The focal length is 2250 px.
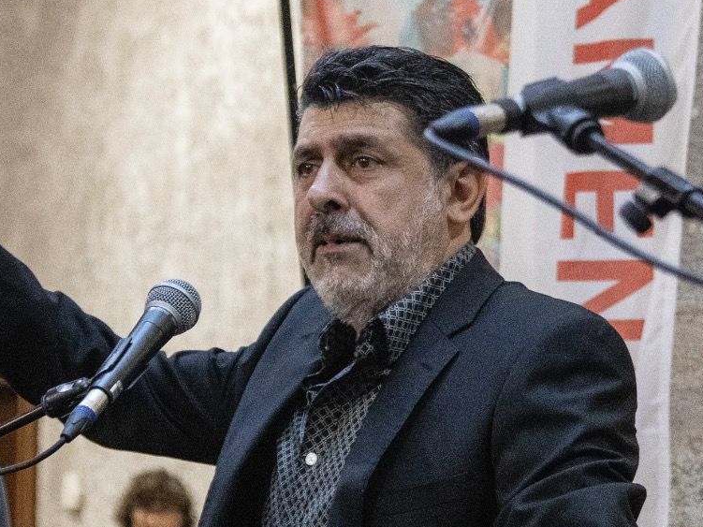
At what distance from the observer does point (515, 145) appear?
3.72 metres

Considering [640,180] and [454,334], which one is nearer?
[640,180]

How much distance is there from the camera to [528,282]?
145 inches

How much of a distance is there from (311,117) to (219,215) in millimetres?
5667

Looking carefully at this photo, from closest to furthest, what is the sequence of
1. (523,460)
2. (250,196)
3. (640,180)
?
(640,180) < (523,460) < (250,196)

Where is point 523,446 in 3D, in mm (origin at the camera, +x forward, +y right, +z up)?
(2607, 200, -212)

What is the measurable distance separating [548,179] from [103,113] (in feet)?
18.6

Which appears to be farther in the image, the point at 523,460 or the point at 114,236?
the point at 114,236

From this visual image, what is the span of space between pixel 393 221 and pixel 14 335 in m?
0.53

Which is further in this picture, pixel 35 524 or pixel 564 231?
pixel 35 524

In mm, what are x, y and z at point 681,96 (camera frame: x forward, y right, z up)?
(3589, 528, 266)

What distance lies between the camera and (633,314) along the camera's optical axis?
3.60m

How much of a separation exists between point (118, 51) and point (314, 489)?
656cm

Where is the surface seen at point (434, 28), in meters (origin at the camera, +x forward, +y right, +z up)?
(3.88, 0.14, 0.40)

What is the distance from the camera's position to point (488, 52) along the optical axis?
12.5ft

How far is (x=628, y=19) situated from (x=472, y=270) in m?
0.95

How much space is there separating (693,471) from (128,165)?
216 inches

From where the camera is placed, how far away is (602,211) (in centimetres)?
362

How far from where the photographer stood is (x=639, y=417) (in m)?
3.56

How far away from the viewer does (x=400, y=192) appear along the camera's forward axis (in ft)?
9.32

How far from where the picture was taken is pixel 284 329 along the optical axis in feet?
9.91

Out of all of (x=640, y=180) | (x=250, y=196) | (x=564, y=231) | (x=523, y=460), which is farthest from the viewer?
(x=250, y=196)

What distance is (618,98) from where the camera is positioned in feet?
6.56
